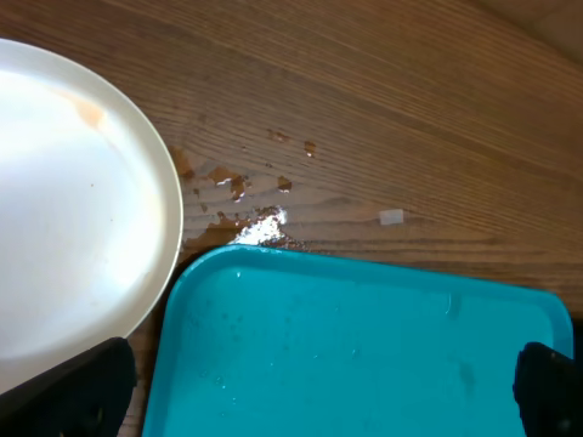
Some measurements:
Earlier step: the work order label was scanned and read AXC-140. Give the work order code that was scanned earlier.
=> AXC-140
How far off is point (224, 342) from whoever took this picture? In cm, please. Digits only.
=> 27.6
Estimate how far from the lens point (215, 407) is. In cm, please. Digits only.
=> 27.0
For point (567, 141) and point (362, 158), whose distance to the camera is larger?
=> point (567, 141)
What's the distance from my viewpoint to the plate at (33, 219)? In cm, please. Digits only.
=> 24.0
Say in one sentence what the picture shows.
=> The picture shows a white plate and a turquoise tray on a brown wooden surface with some spilled liquid, seen between dark gripper fingers.
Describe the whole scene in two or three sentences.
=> A white, rounded plate and a turquoise tray with rounded corners sit on a brown wood-grain surface. Reddish-brown liquid is spilled on the wood between them, and a small pale rectangular piece lies nearby. Dark gripper fingers show at the lower left and lower right edges.
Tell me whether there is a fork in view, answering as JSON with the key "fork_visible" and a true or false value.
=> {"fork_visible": false}
